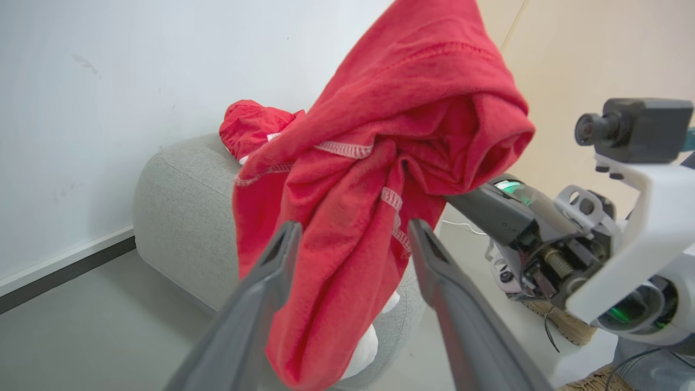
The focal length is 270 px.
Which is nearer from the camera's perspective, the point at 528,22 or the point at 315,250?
the point at 315,250

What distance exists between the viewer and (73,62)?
15.63 inches

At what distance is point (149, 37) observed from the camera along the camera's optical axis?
18.93 inches

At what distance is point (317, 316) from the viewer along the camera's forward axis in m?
0.13

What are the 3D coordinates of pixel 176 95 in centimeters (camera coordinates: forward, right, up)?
(58.5, -38.4, 24.9)

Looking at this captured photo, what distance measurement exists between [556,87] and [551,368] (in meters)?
1.20

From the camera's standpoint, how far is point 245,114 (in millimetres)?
468

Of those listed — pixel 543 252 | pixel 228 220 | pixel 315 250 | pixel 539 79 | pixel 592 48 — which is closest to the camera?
pixel 315 250

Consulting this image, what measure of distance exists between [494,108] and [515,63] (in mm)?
1541

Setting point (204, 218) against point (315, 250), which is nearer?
point (315, 250)

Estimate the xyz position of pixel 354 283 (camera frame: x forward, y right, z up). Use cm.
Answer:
(12.4, 0.3, -3.6)

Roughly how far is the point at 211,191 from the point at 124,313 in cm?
35.6

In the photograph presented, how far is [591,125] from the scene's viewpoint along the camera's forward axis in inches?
5.78

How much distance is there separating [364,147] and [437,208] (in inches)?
2.30

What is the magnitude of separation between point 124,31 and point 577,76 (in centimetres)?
162.6

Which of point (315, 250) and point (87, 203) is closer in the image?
point (315, 250)

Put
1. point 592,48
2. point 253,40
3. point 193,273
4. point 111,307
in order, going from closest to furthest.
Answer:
1. point 193,273
2. point 111,307
3. point 253,40
4. point 592,48

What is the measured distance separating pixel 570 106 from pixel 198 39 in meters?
1.51

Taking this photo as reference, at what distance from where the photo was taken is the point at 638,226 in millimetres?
114

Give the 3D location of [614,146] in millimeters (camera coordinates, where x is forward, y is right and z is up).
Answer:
(143, 152, 34)

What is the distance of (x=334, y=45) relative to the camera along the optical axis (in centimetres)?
107.4

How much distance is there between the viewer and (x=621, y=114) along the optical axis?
0.14 m

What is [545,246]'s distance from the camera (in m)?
0.15
